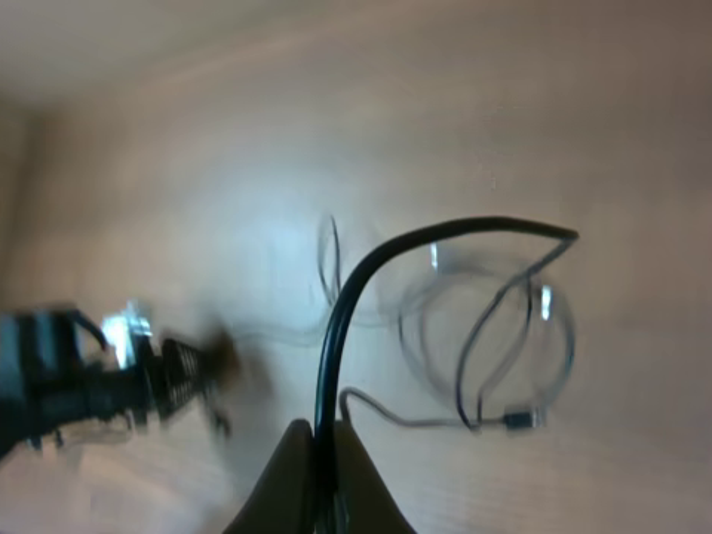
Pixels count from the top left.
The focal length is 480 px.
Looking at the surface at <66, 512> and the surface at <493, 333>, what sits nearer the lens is the surface at <493, 333>.
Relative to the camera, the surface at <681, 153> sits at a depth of 413mm.
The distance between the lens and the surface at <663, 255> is 406mm.
